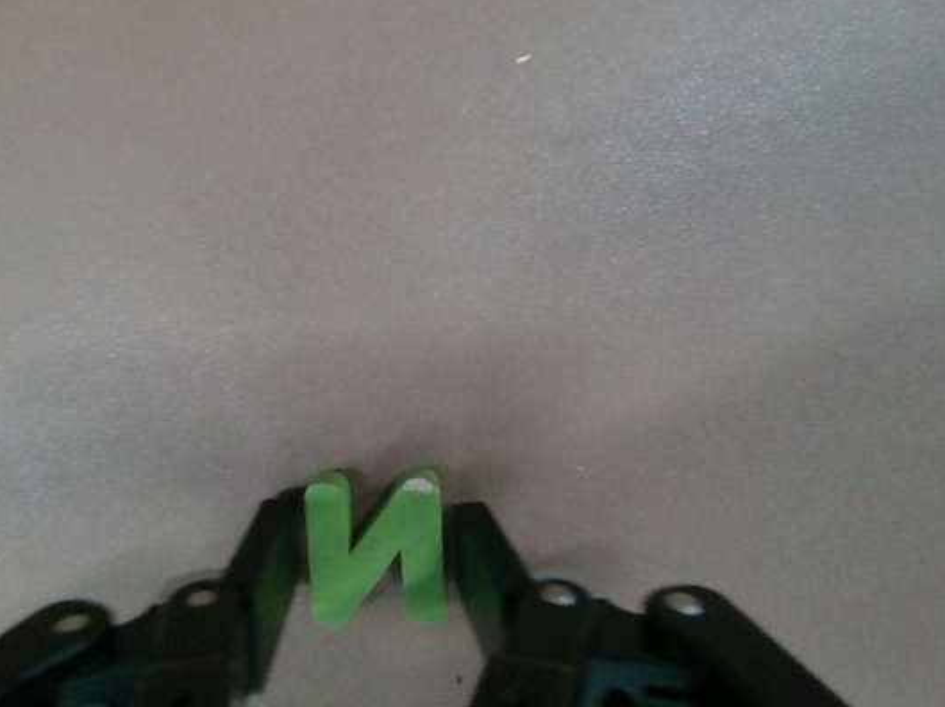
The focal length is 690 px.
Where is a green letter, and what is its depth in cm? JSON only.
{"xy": [406, 529], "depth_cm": 14.7}
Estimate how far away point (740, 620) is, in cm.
10.5
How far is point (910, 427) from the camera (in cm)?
14.7
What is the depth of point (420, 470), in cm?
15.4
